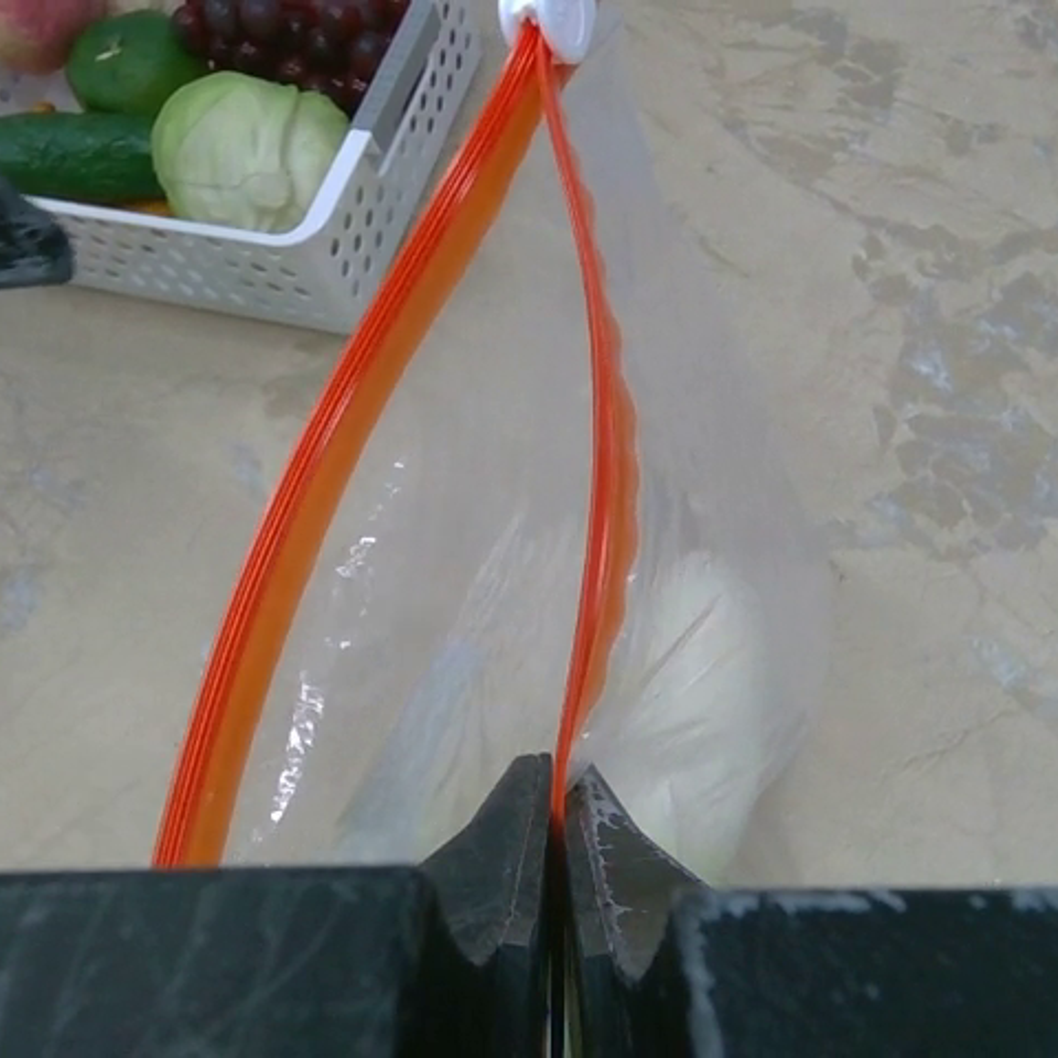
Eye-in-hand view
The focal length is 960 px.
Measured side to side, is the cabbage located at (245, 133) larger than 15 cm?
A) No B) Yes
A
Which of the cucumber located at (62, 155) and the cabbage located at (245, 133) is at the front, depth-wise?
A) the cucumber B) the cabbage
B
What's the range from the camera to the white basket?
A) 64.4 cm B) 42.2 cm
B
